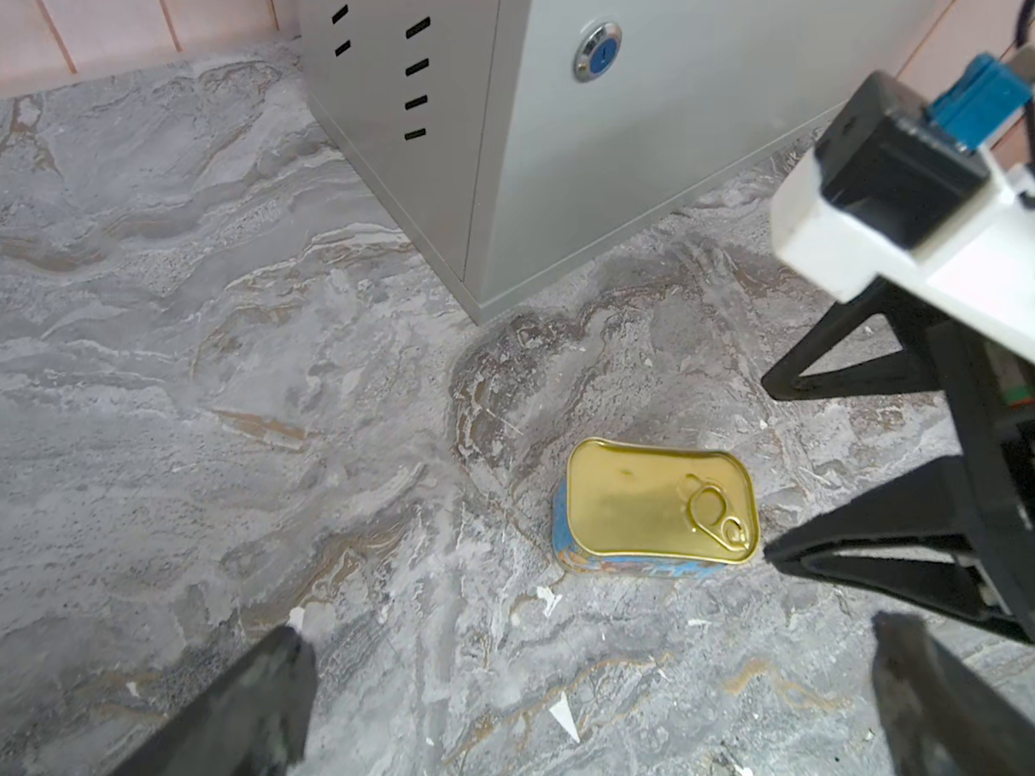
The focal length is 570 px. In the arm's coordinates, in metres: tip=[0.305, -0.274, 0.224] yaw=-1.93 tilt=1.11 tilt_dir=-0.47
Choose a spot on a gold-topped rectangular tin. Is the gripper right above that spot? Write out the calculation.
Gold-topped rectangular tin: at (652, 510)
Where the gripper would land: (475, 729)
Gap right in the picture ≈ 0.074 m
Gap up in the picture ≈ 0.082 m
Picture right, in the arm's axes = (cos(yaw), sin(yaw)) = (cos(-1.93), sin(-1.93)) = (-0.352, -0.936)
Picture up, in the arm's axes = (-sin(yaw), cos(yaw)) = (0.936, -0.352)
Move = gap right × picture right + gap up × picture up = 0.074 × (-0.352, -0.936) + 0.082 × (0.936, -0.352) = (0.051, -0.098) m
New position = tip + move = (0.305, -0.274) + (0.051, -0.098) = (0.356, -0.372) m
Length of the move = √(0.051² + (-0.098)²) = 0.110 m
Lined up (within 0.02 m)? 0.110 ≥ 0.02, so no
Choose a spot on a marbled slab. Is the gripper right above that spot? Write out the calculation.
Marbled slab: at (157, 411)
Where the gripper would land: (475, 729)
Gap right in the picture ≈ -0.177 m
Gap up in the picture ≈ 0.128 m
Picture right, in the arm's axes = (cos(yaw), sin(yaw)) = (cos(-1.93), sin(-1.93)) = (-0.352, -0.936)
Picture up, in the arm's axes = (-sin(yaw), cos(yaw)) = (0.936, -0.352)
Move = gap right × picture right + gap up × picture up = -0.177 × (-0.352, -0.936) + 0.128 × (0.936, -0.352) = (0.182, 0.121) m
New position = tip + move = (0.305, -0.274) + (0.182, 0.121) = (0.487, -0.153) m
Length of the move = √(0.182² + 0.121²) = 0.219 m
Lined up (within 0.02 m)? 0.219 ≥ 0.02, so no
